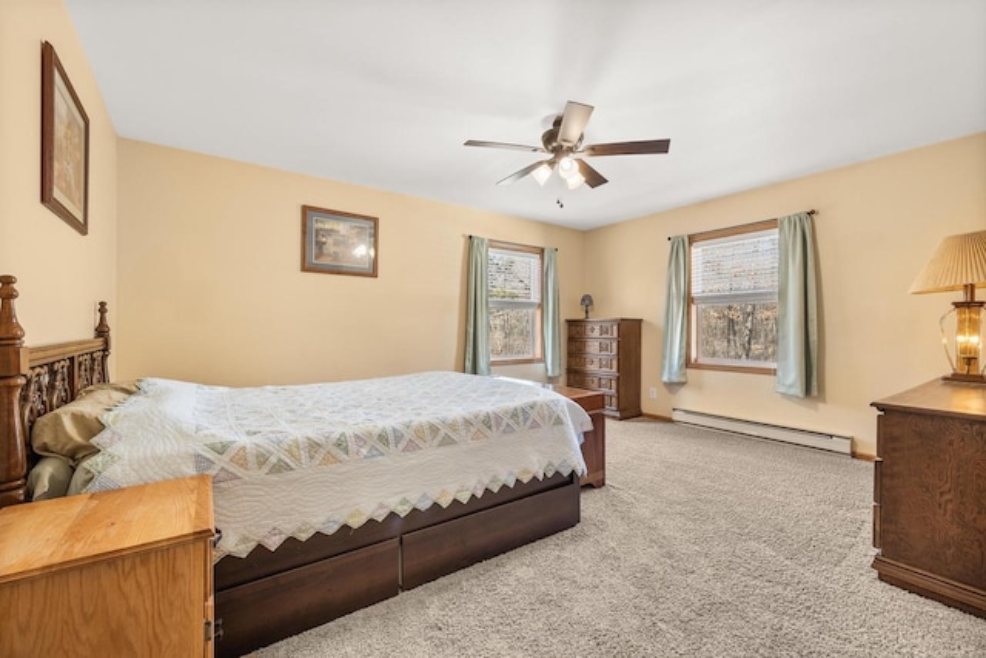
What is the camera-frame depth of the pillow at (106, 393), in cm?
183.3
